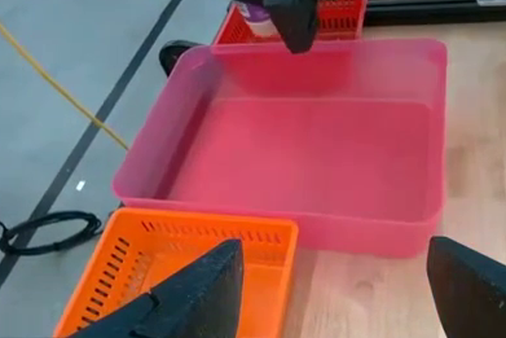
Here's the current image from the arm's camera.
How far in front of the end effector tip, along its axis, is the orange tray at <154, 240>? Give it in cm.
The approach depth from the fingertips to the orange tray at <154, 240> is about 21.0 centimetres.
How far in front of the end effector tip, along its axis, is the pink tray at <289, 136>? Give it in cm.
The approach depth from the fingertips to the pink tray at <289, 136> is about 31.2 centimetres.
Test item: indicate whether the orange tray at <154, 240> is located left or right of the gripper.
In this image, the orange tray at <154, 240> sits on the gripper's left.
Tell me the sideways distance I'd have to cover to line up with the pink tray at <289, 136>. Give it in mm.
For the fingers to line up with the pink tray at <289, 136>, the hand should shift 17 millimetres left.
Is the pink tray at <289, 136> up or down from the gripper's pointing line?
In the tool frame, the vertical direction toward the pink tray at <289, 136> is down.
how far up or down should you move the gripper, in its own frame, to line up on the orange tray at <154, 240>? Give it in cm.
For the arm to point straight at the orange tray at <154, 240>, its up/down shift in the end effector's frame is 10.9 centimetres down.
